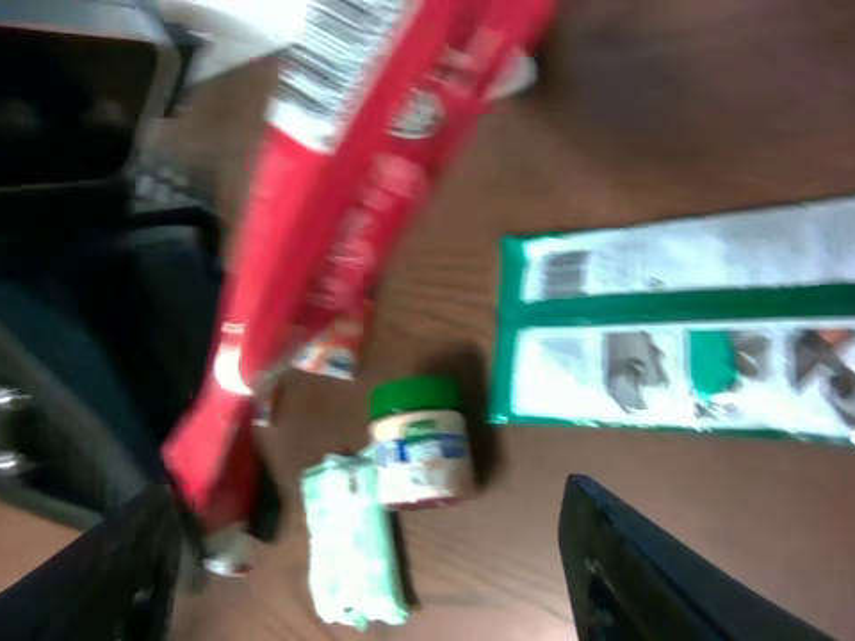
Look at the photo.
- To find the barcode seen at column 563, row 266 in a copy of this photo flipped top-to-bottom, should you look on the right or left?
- right
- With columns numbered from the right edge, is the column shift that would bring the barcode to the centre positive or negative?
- positive
